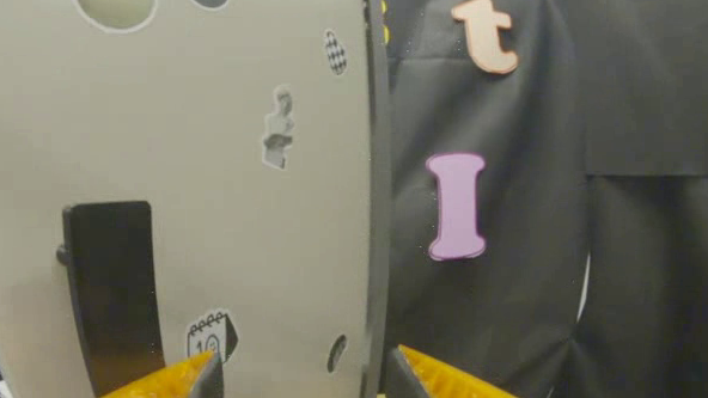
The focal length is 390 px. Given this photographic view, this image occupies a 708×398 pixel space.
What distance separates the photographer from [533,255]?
1060mm

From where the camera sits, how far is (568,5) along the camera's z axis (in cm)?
99.8

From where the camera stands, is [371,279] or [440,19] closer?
[371,279]

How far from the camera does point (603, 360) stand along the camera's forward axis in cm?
94.3

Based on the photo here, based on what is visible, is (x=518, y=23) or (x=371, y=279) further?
(x=518, y=23)

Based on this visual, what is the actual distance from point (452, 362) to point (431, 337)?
0.442 ft

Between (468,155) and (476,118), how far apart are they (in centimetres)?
12.2

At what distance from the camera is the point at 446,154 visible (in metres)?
1.014

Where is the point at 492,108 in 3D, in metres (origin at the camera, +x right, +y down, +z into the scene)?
(0.390, -0.288, 1.021)

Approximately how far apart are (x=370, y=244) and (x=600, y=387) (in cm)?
110.9

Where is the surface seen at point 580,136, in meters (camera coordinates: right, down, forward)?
(0.705, -0.222, 1.051)

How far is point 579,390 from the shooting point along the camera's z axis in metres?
0.997

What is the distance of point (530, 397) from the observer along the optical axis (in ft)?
3.610

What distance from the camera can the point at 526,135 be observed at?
1037mm

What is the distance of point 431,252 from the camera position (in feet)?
3.340

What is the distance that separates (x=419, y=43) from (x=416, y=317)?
85.7 centimetres

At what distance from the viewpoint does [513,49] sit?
3.336 ft

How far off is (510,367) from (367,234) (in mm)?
993

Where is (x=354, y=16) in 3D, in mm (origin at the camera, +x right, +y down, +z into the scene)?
(8, -233, 394)

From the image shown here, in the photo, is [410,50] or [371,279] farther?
[410,50]

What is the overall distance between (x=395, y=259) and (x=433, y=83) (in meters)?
0.548
